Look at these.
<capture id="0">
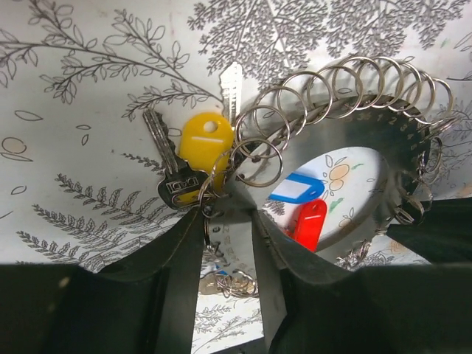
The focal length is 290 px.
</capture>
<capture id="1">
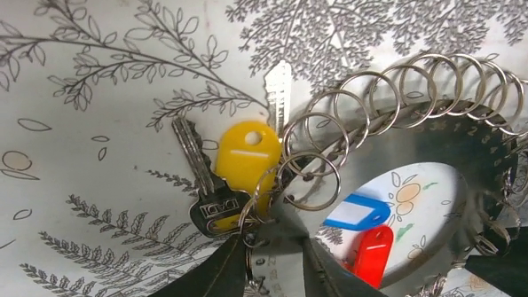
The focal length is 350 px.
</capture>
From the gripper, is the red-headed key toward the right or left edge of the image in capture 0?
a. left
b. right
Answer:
b. right
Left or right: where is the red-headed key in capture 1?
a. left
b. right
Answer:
b. right
